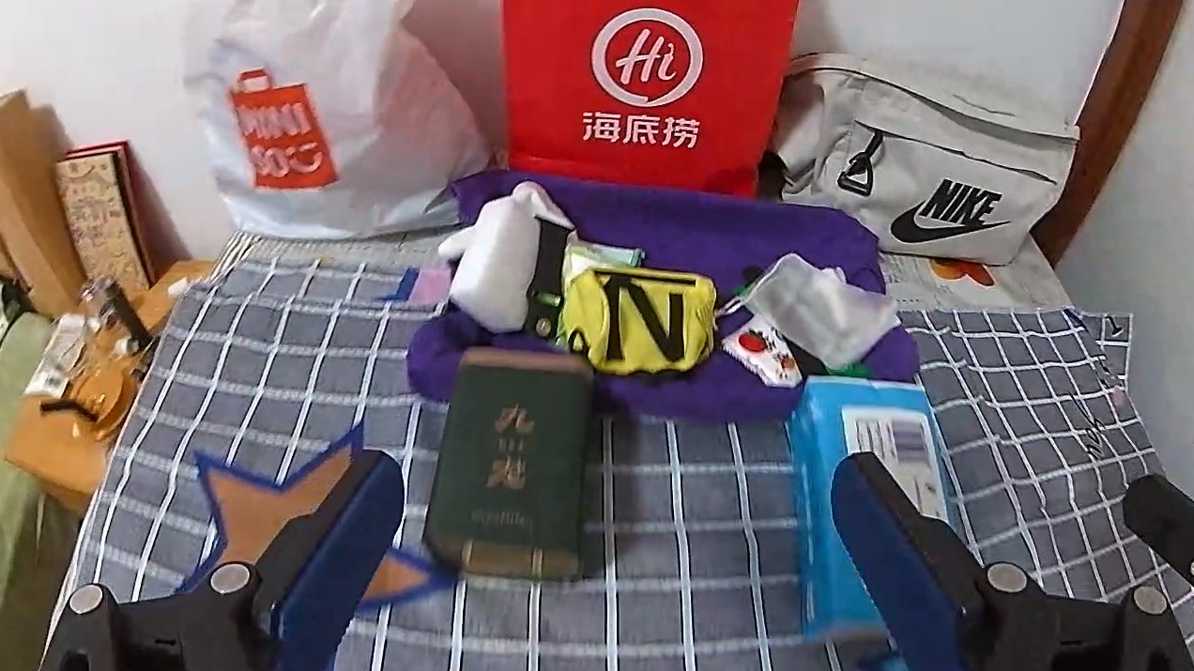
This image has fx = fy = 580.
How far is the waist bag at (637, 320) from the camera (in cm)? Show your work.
Physical size ~ 10.8 cm
Edge pixels: (560, 318), (714, 323)
Size in the image = sqrt((714 - 560)**2 + (323 - 318)**2) = 154 px
Distance = focal length * physical size / size in the image = 580 * 10.8 / 154 = 40.7 cm
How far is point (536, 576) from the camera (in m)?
0.296
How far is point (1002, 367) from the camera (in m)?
0.446
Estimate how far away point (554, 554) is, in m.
0.261
